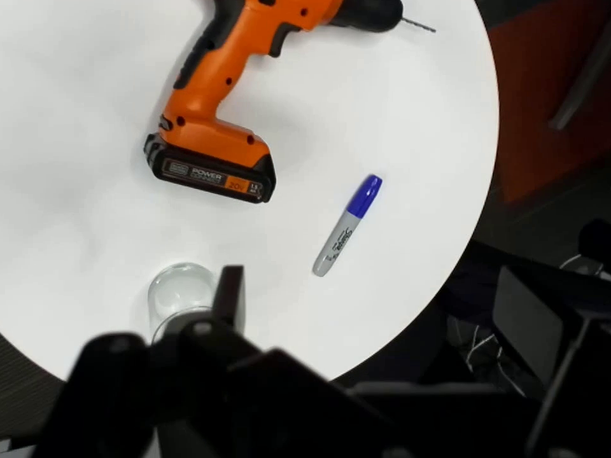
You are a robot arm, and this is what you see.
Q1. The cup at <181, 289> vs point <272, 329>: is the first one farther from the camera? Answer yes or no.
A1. no

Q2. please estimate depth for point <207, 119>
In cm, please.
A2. About 39.6 centimeters.

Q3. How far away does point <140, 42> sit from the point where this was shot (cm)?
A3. Approximately 39.6 centimeters.

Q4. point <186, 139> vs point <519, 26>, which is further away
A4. Point <519, 26> lies farther out.

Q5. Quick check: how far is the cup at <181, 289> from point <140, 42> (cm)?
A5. The distance is about 23.9 centimeters.

